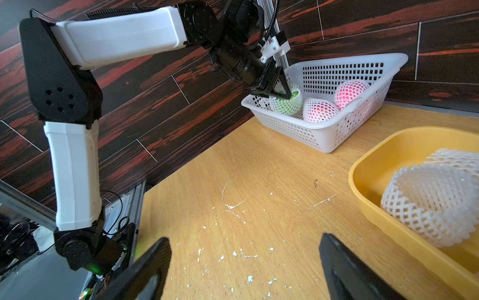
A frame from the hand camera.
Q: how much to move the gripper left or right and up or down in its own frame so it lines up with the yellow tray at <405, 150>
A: Right by 0.260 metres and down by 0.035 metres
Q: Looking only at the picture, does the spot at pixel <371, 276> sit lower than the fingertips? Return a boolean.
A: True
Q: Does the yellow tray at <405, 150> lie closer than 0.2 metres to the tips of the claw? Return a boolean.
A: False
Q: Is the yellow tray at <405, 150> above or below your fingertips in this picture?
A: Above
